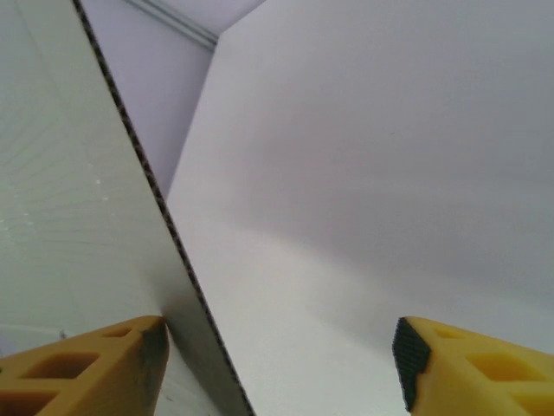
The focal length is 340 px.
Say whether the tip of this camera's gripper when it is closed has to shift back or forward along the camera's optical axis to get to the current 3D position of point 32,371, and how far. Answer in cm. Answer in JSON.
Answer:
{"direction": "back", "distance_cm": 2.8}

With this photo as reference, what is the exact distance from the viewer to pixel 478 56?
0.249 meters

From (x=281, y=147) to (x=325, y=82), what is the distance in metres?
0.096

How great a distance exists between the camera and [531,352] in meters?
0.070

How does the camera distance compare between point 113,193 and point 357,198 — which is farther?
point 357,198

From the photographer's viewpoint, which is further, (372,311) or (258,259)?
(258,259)

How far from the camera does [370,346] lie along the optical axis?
0.844ft

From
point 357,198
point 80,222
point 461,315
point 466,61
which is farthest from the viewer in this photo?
point 357,198

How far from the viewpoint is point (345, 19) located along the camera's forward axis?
0.397m

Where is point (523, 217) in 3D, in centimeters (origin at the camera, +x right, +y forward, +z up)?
(14.5, 19.9, -0.6)

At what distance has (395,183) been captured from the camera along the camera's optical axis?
280 millimetres

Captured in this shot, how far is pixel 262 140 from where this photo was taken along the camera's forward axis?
484 mm

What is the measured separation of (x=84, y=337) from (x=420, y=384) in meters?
0.079

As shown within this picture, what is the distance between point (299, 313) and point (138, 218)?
27.3 centimetres

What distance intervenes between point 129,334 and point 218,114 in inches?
24.48

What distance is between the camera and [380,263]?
270 mm

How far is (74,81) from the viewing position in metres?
0.072

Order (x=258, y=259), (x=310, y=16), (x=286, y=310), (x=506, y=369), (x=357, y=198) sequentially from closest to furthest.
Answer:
(x=506, y=369), (x=357, y=198), (x=286, y=310), (x=258, y=259), (x=310, y=16)

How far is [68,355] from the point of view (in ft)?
0.238

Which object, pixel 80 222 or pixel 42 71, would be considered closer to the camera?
pixel 42 71

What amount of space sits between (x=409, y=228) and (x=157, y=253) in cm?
21.9

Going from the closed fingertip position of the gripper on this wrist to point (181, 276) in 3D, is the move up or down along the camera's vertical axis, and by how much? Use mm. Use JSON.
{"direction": "up", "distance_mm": 19}

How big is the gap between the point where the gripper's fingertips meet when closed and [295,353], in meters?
0.247

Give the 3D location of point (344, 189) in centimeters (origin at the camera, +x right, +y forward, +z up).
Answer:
(6.3, 32.6, 1.7)

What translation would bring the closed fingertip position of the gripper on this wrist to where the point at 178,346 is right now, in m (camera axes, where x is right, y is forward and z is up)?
(-0.030, 0.003, -0.004)

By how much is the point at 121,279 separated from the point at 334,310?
22.7cm

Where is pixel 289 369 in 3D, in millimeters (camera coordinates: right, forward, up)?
(10, 319, -153)
